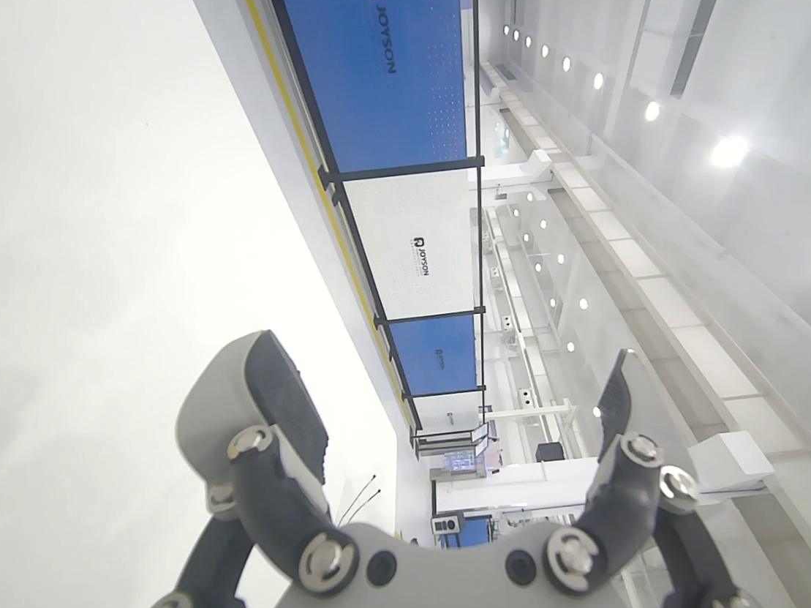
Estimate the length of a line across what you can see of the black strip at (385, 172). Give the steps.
True size ≈ 89.1 cm
Opposite edges: (328, 179), (485, 161)
Size in the image = sqrt((485 - 328)^2 + (179 - 161)^2) = 158 px
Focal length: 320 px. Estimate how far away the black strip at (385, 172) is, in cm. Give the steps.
Depth = focal length * true size / size in the image = 320 * 89.1 / 158 = 180.5 cm
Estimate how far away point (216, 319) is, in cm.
28.5
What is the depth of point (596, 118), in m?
5.029
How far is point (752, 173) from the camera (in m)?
3.198
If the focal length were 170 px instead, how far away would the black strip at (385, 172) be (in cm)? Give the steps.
Depth = focal length * true size / size in the image = 170 * 89.1 / 158 = 95.9 cm
